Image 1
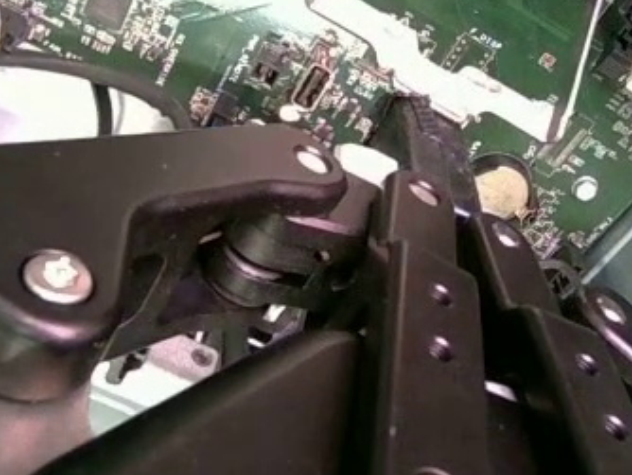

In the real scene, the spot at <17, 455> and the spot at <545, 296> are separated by 8 centimeters, point to point.
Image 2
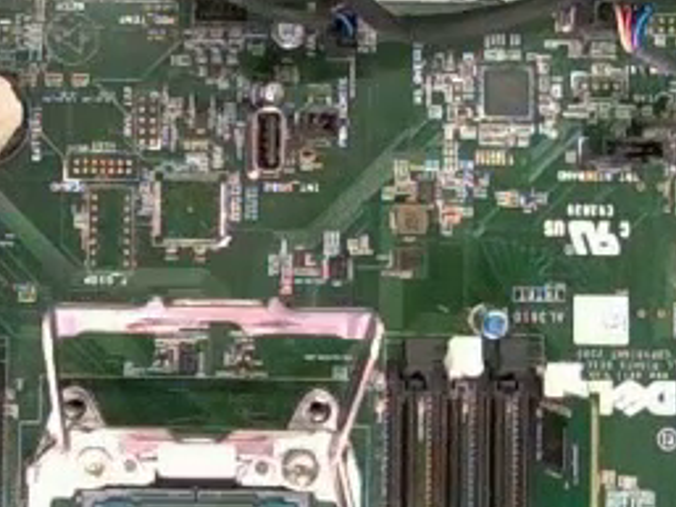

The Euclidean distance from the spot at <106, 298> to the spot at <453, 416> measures 8 centimeters.
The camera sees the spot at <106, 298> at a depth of 24 centimeters.
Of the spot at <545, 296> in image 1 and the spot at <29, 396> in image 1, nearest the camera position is the spot at <29, 396> in image 1.
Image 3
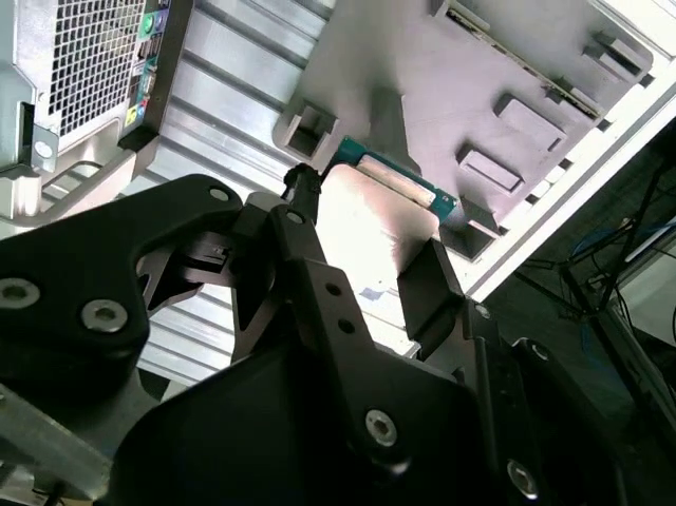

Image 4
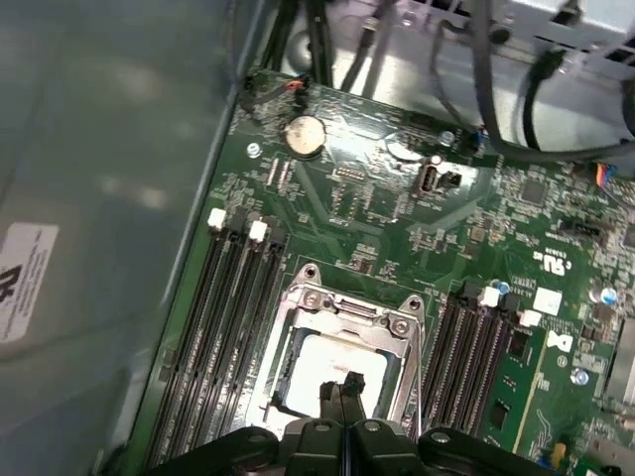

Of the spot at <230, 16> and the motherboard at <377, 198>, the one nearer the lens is the spot at <230, 16>.
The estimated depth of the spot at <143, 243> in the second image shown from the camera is 24 centimeters.
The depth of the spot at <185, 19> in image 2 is 24 centimeters.
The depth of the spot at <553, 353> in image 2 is 26 centimeters.
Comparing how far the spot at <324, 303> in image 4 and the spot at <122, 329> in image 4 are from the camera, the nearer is the spot at <122, 329> in image 4.
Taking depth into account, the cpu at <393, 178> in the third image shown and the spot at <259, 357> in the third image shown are 8 centimeters apart.
